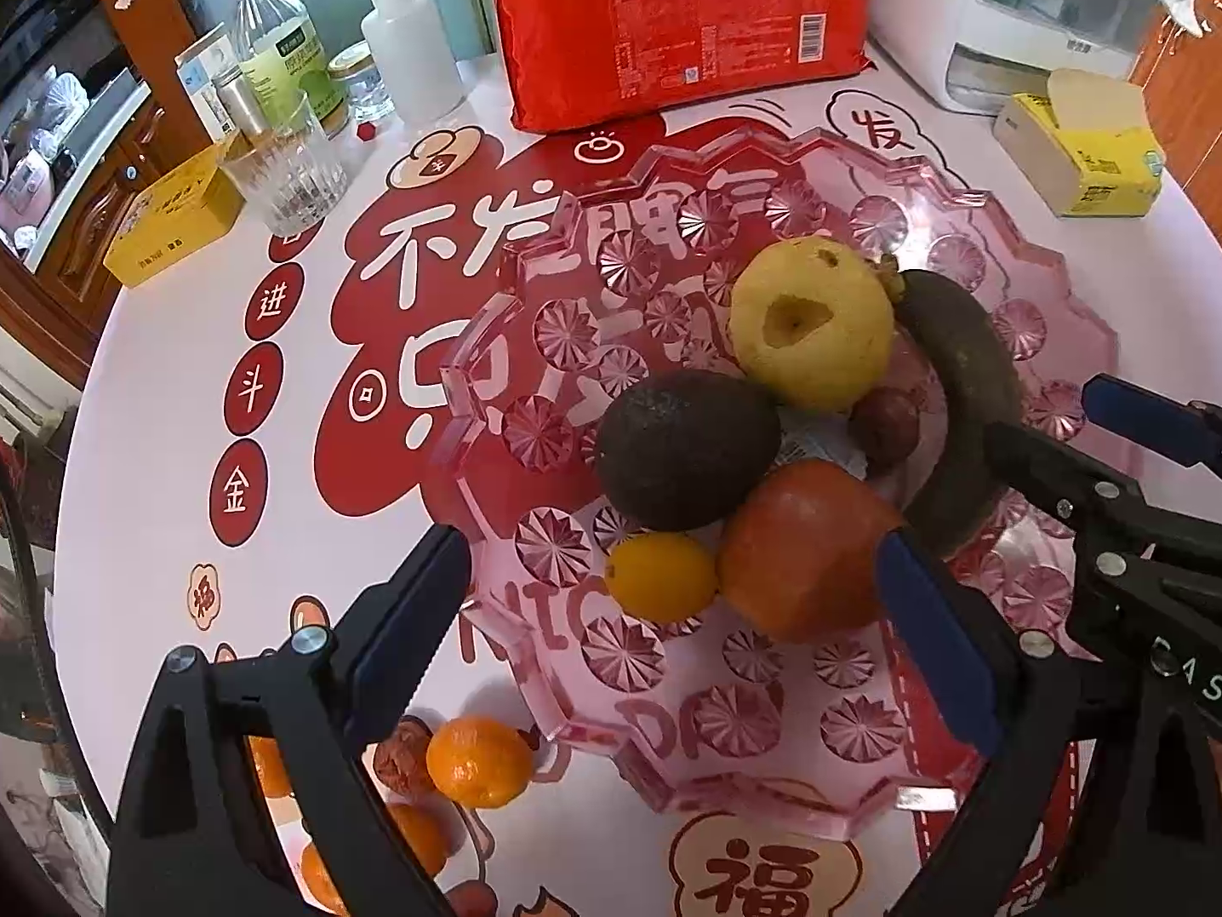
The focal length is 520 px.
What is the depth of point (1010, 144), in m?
0.32
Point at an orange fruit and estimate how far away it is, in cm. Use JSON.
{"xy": [479, 761], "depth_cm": 14.1}
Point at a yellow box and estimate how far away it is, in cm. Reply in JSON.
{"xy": [1084, 146], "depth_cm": 26.1}
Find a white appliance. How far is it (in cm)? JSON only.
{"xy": [979, 3], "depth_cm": 24.2}
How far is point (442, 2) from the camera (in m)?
0.38
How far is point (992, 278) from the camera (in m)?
0.21
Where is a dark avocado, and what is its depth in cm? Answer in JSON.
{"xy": [687, 442], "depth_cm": 16.6}
